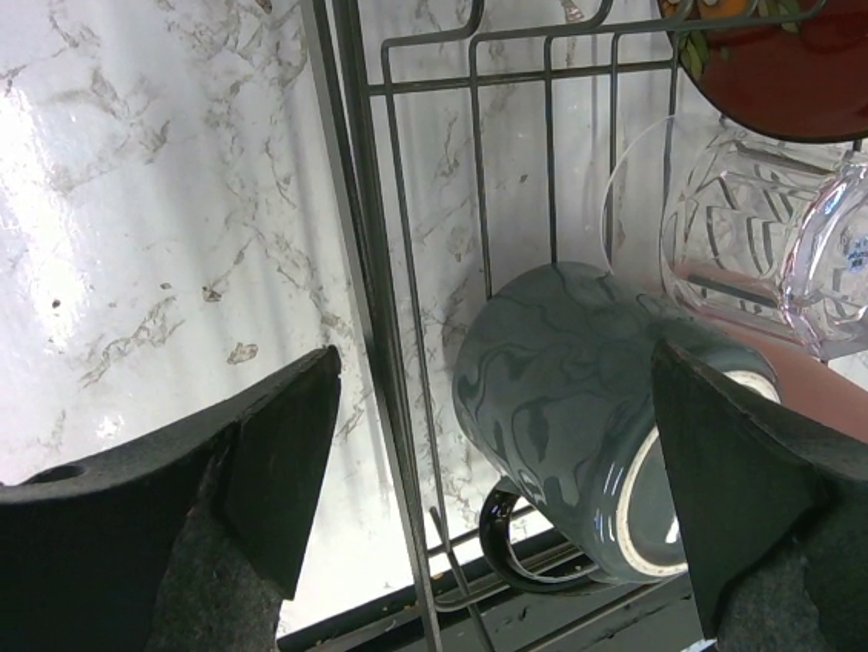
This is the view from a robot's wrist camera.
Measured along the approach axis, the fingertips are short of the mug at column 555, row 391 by 0.010 meters.
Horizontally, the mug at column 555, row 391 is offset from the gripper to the right.
